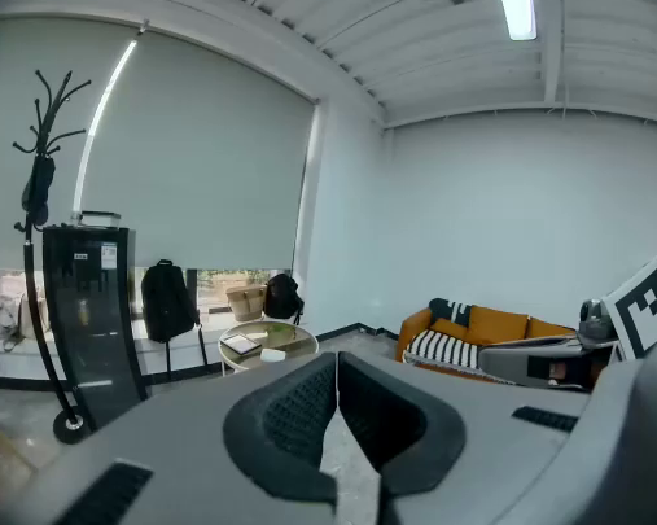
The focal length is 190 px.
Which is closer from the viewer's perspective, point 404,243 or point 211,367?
point 211,367

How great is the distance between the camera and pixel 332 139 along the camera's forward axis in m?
1.958

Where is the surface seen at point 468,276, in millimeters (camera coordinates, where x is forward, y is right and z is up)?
(1923, 1575, -169)

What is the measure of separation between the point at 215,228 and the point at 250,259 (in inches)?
16.92

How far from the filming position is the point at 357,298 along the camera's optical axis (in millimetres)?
2611

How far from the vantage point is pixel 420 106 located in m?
2.036

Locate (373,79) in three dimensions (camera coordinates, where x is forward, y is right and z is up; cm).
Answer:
(182.8, 52.6, 222.9)

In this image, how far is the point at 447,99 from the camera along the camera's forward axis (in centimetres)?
177.5

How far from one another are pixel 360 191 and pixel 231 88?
1796mm

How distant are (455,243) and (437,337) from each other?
1102 millimetres

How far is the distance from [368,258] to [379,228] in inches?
18.46

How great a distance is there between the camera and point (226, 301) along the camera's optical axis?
72.47 inches

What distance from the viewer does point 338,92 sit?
1.837m

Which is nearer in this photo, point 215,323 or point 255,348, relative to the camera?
point 255,348

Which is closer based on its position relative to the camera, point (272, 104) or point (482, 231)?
point (272, 104)

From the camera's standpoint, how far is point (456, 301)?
200.5cm

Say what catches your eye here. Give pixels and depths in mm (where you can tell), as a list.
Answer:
- coat rack [46, 176]
- table [259, 344]: 1198 mm

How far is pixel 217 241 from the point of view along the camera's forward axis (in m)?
1.563
